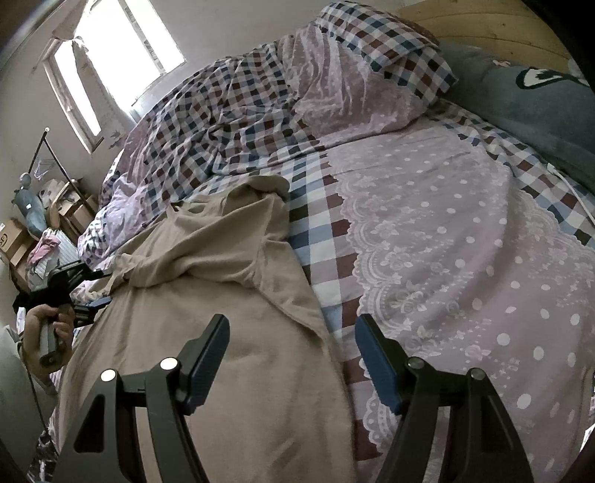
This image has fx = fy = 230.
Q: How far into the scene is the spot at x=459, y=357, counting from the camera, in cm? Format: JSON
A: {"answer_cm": 9.5}
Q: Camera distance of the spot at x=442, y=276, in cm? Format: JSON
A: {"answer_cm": 14.5}
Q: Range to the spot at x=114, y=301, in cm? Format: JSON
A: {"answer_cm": 32.6}
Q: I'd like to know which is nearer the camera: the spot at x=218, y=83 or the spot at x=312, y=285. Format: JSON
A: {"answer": "spot at x=312, y=285"}
